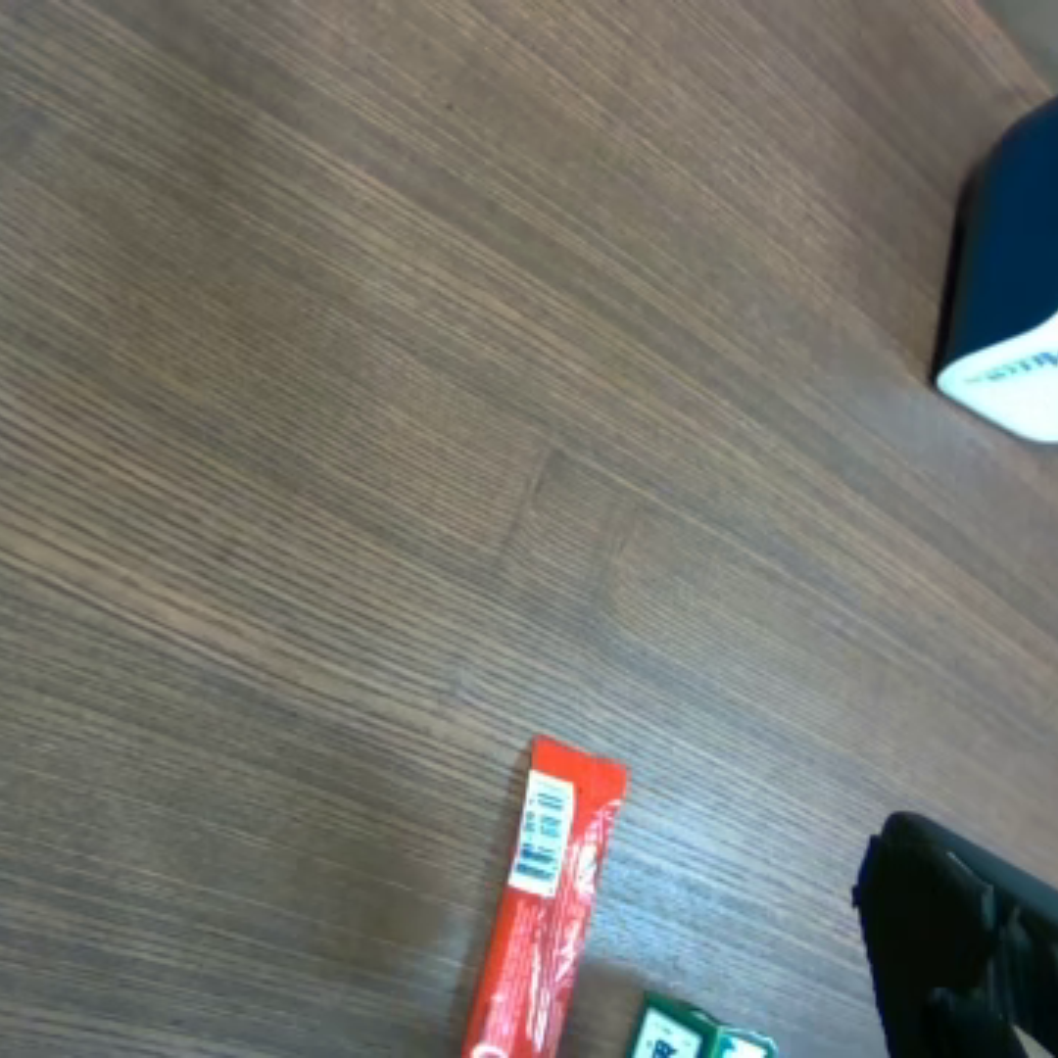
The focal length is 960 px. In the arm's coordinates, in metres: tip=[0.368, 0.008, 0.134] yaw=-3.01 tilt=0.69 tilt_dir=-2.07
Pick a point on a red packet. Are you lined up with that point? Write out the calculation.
Red packet: at (577, 783)
Going straight down, the gripper lands at: (115, 717)
Error right in the image ≈ 0.135 m
Error up in the image ≈ -0.024 m
Image right, in the arm's axes = (cos(yaw), sin(yaw)) = (cos(-3.01), sin(-3.01)) = (-0.991, -0.131)
Image up, in the arm's axes = (-sin(yaw), cos(yaw)) = (0.131, -0.991)
Move = error right · image right + error up · image up = 0.135 · (-0.991, -0.131) + (-0.024) · (0.131, -0.991) = (-0.137, 0.006) m
Goal = tip + move = (0.368, 0.008) + (-0.137, 0.006) = (0.231, 0.014) m
Distance to move = √((-0.137)² + 0.006²) = 0.137 m
Lined up (within 0.02 m)? 0.137 ≥ 0.02, so no
